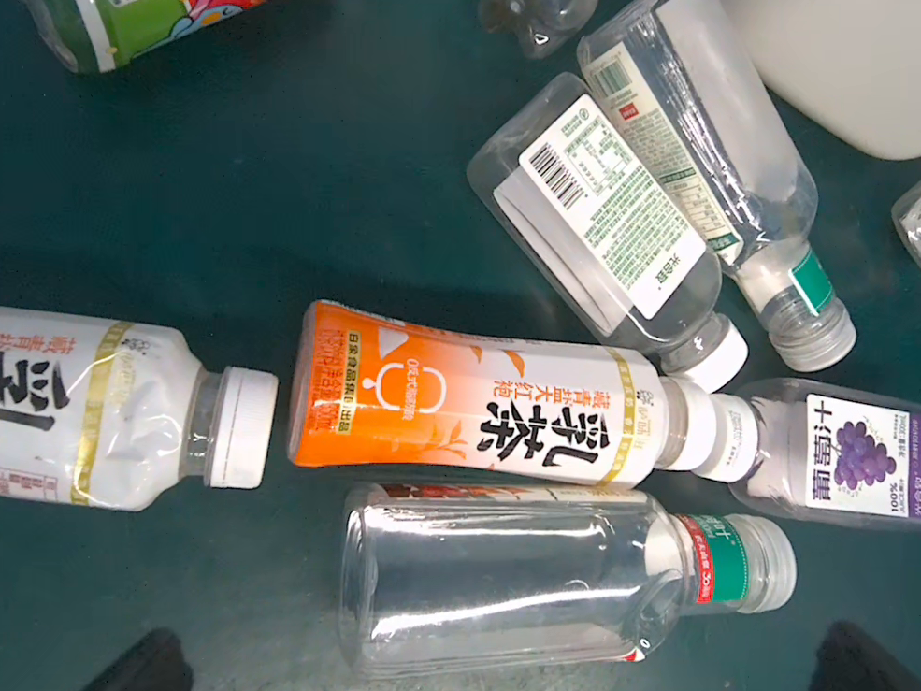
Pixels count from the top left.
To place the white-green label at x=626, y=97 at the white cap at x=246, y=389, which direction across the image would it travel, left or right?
left
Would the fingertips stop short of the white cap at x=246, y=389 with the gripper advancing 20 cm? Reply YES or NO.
NO
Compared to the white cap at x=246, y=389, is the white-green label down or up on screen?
up
